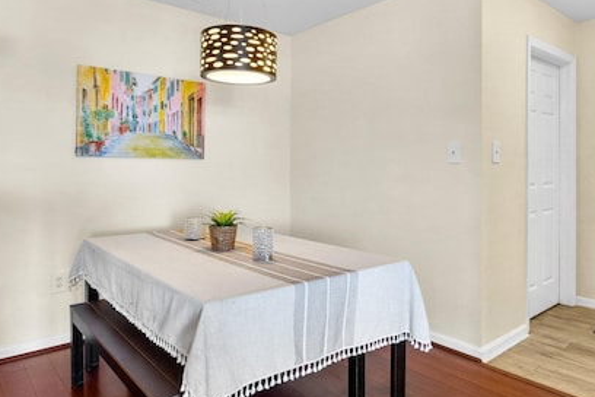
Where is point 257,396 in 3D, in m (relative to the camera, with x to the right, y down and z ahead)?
(-0.20, 1.03, 2.36)

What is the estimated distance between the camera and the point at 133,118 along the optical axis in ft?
10.5

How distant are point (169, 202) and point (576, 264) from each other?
345 centimetres

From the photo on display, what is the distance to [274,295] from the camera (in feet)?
5.16

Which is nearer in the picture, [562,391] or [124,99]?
[562,391]

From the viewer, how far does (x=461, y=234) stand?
2.79 meters

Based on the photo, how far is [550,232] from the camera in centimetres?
359

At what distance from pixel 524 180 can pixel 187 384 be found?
2.58 meters

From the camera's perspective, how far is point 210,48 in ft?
6.73

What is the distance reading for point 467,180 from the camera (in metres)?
2.73

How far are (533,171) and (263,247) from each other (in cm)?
242

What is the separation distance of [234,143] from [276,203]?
2.33 ft

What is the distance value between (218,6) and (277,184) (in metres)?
1.62

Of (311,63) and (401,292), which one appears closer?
(401,292)

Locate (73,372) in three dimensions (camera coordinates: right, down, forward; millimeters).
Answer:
(-1195, 930, 2465)

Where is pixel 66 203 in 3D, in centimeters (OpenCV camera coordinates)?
(-152, 3, 298)

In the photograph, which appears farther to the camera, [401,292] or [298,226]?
[298,226]

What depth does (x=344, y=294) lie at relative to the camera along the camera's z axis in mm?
1775

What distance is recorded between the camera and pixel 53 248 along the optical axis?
116 inches

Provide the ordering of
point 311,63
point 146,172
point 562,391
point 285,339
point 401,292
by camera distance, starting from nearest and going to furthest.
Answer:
point 285,339 → point 401,292 → point 562,391 → point 146,172 → point 311,63

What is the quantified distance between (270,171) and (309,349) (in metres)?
2.57

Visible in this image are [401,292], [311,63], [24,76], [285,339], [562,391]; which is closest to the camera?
[285,339]

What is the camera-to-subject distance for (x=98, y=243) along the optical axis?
2.51 metres
